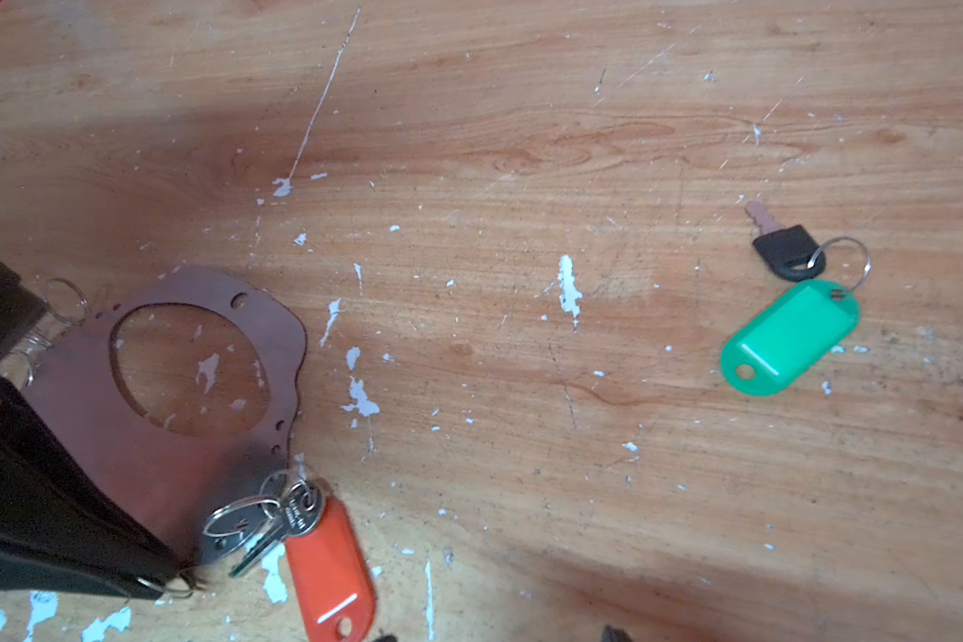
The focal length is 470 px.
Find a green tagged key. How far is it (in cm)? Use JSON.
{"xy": [809, 318], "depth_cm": 15.3}
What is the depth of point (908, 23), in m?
0.21
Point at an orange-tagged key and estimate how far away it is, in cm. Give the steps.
Pixel: (330, 577)
Edge pixels: (295, 586), (365, 566)
Span in pixels = √((365 - 295)² + (586 - 566)²) = 73 px
Physical span ≈ 2.4 cm
Distance from the camera = focal length · physical span / span in pixels = 470 · 2.4 / 73 = 15.5 cm
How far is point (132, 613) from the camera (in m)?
0.16
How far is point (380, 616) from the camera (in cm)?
14.4
